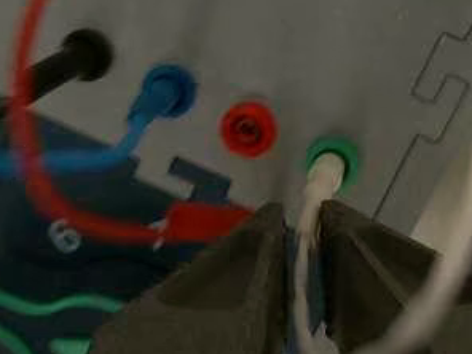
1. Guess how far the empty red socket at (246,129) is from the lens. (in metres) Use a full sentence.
Relative to the camera, the empty red socket at (246,129) sits at a depth of 0.16 m.
